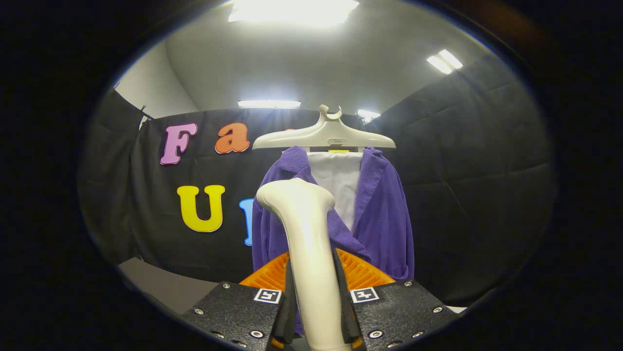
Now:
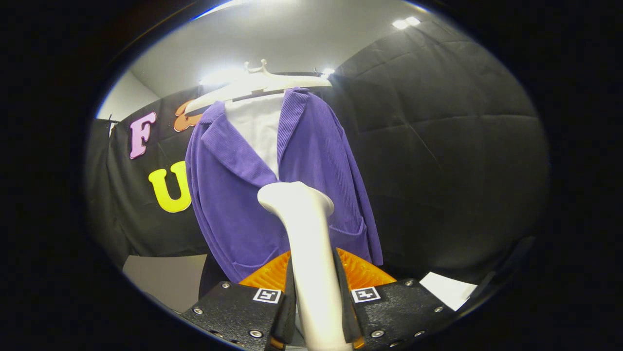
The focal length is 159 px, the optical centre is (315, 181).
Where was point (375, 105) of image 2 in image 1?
[416, 159]
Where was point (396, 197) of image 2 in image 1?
[424, 247]
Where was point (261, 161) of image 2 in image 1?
[340, 219]
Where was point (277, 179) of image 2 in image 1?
[352, 237]
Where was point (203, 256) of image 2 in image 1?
hidden
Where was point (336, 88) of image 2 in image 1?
hidden
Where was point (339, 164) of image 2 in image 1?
[400, 225]
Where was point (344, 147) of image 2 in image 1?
[404, 210]
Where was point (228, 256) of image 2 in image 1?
hidden
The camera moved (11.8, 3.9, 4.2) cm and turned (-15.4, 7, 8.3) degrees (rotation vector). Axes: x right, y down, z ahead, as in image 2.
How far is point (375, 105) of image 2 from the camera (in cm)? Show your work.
In image 1: (416, 159)
Lens distortion: too large to triangulate
Depth ≈ 67.9 cm
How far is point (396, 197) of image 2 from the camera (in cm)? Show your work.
In image 1: (424, 247)
Lens distortion: too large to triangulate
Depth ≈ 70.6 cm
